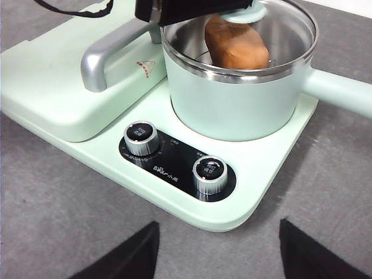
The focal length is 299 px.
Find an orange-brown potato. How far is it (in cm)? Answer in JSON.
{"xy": [236, 43], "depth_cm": 30.4}
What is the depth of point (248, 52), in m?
0.301
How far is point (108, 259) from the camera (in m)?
0.089
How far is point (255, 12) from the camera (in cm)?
28.6
